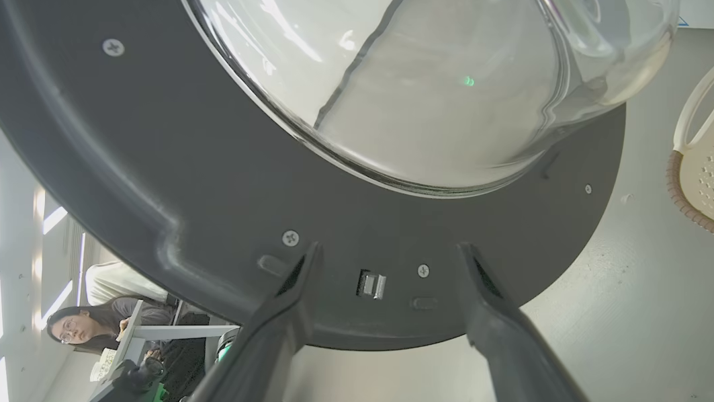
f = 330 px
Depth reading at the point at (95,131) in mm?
122 millimeters

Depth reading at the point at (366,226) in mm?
152 millimeters

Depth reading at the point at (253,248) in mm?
136 millimeters

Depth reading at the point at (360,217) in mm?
151 millimeters

